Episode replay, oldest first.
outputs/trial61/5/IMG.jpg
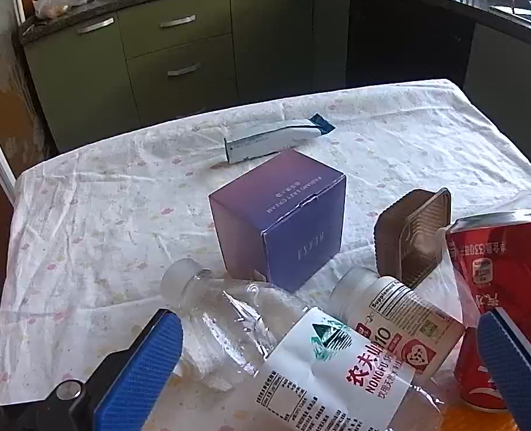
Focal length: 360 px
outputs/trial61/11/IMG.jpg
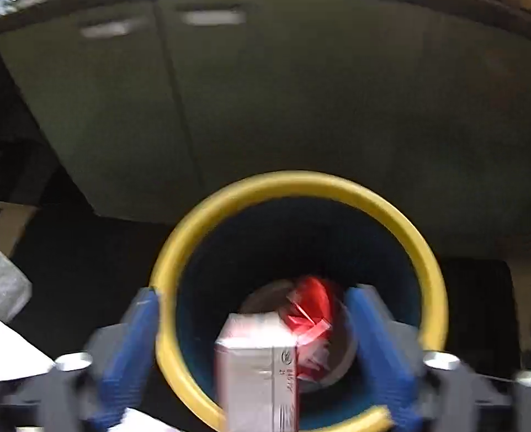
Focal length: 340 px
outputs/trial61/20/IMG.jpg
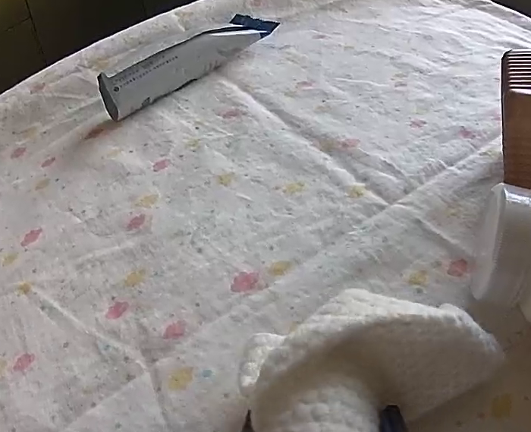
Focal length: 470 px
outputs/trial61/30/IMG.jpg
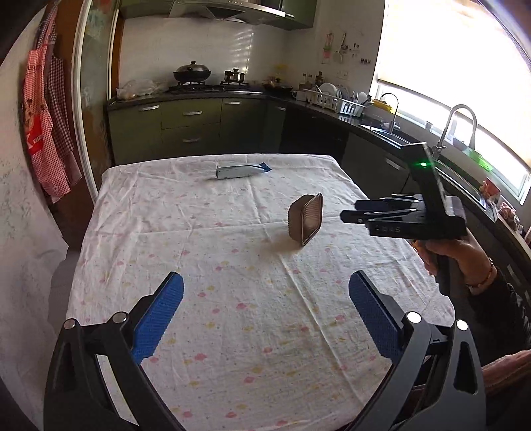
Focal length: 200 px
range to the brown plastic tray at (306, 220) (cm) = 29.6
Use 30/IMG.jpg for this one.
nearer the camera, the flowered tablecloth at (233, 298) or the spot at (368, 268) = flowered tablecloth at (233, 298)
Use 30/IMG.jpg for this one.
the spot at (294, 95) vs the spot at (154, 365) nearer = spot at (154, 365)
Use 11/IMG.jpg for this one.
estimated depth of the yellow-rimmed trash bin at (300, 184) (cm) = 29.9
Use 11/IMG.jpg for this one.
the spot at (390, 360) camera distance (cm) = 7.8
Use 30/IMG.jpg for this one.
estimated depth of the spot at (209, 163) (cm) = 43.8
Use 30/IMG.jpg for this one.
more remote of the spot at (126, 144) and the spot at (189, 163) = spot at (126, 144)
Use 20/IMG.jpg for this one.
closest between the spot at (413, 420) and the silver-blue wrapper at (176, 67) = spot at (413, 420)
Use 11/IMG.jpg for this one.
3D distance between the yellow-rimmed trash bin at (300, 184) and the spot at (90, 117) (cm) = 53.8
